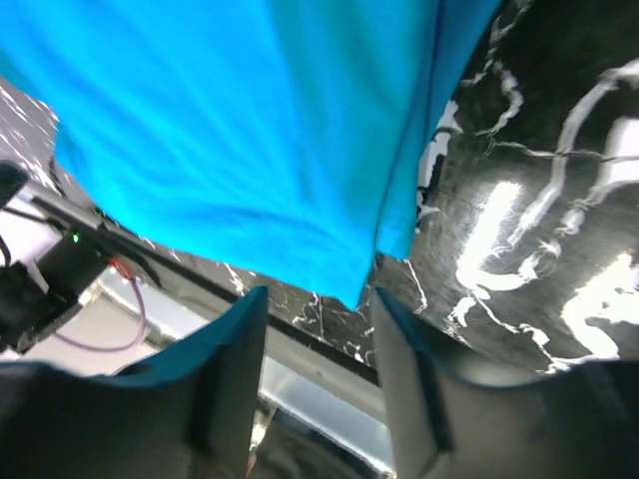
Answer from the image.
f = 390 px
1. Are my fingertips within 3cm of the blue cloth at column 252, row 134? Return a boolean.
false
